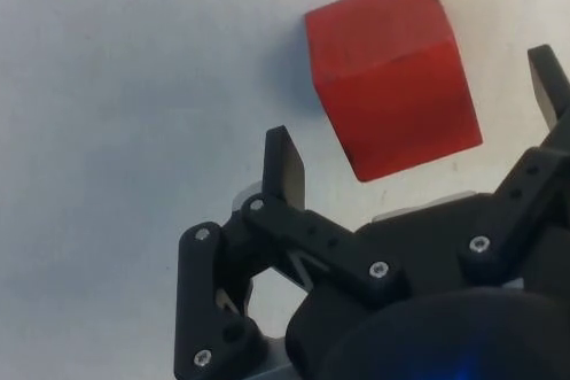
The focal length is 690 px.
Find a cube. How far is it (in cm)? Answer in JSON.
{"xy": [391, 74], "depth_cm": 23.1}
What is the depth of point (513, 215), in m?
0.138
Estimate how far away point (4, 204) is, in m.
0.322
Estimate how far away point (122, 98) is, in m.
0.289
